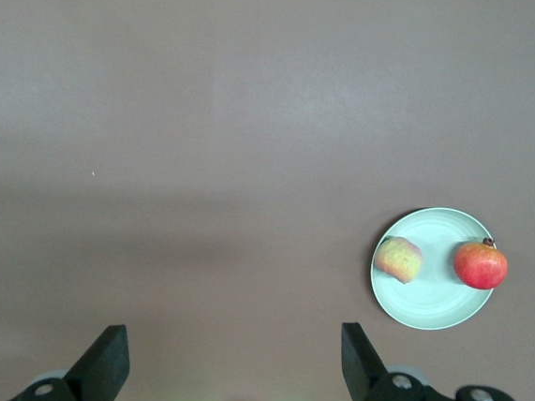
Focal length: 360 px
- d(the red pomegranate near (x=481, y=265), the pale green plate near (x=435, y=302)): 5 inches
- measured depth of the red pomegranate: 23 inches
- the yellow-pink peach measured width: 3 inches
